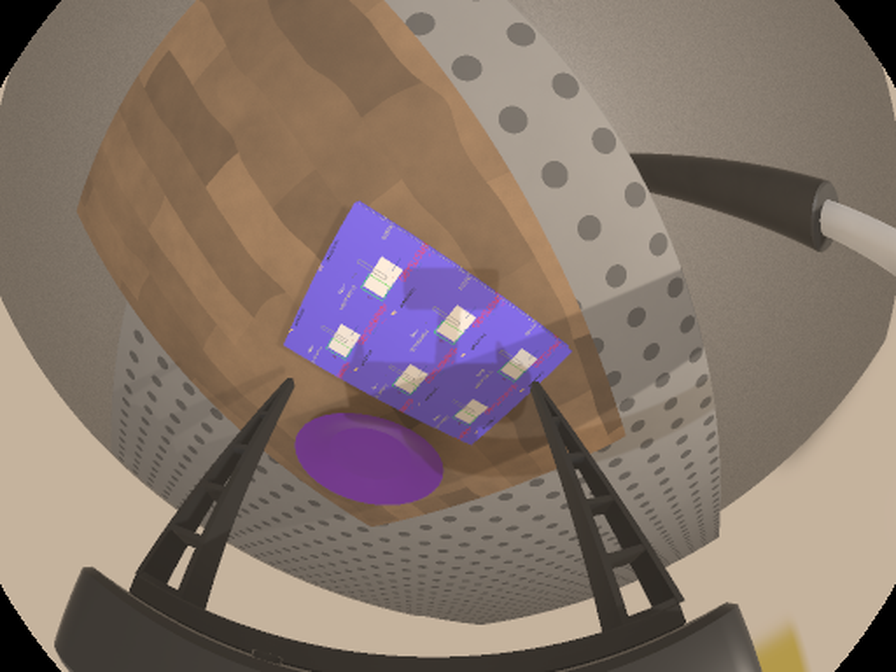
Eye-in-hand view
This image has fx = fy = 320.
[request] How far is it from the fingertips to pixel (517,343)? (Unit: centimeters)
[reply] 14.7
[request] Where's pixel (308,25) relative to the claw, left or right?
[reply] left
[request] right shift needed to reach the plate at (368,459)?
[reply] no
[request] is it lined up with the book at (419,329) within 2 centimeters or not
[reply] no
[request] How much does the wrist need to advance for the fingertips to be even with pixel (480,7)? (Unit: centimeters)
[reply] 12.2
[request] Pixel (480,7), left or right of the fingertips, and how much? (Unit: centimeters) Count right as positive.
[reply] +4.1
